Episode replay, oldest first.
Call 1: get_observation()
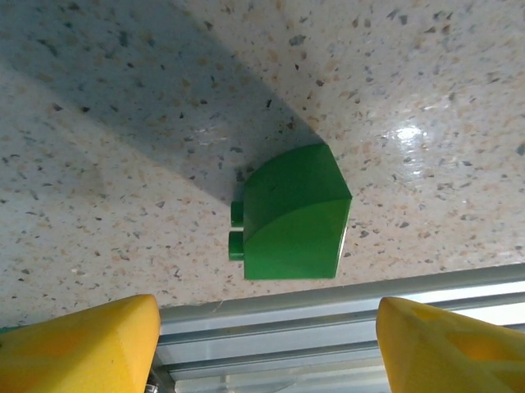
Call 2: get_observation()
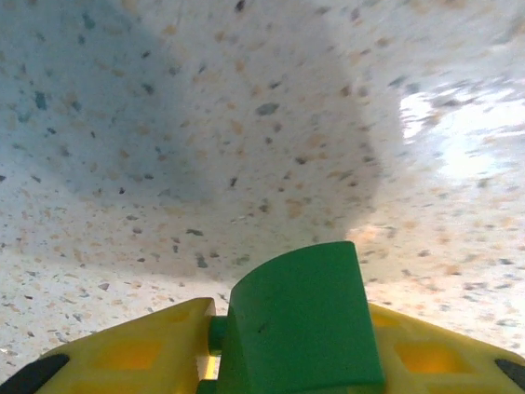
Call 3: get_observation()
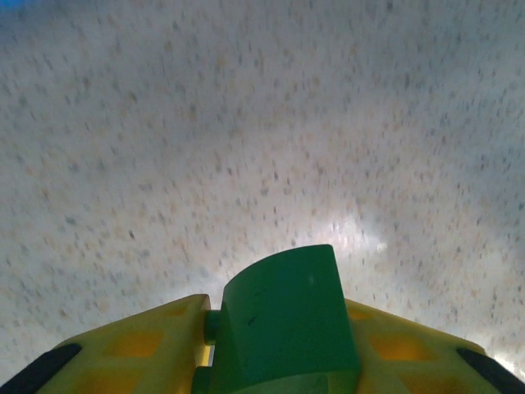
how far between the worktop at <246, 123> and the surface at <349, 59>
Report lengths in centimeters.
About 6.1 centimetres
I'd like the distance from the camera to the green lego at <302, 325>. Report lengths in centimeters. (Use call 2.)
About 6.9 centimetres
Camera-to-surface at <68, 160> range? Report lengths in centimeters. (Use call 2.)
About 8.4 centimetres
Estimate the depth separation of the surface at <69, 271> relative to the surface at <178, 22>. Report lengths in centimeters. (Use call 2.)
About 3.9 centimetres
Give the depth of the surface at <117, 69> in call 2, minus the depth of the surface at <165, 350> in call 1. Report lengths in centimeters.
-10.6 centimetres
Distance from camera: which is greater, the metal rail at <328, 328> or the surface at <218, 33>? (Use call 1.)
The metal rail at <328, 328>
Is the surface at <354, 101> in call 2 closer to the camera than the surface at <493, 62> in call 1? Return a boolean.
True
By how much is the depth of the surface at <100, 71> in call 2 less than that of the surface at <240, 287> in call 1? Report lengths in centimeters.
7.5 centimetres
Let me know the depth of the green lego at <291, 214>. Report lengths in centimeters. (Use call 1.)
About 8.5 centimetres
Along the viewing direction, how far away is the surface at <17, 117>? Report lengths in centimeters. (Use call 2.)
About 7.8 centimetres
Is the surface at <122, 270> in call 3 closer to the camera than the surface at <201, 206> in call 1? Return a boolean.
False
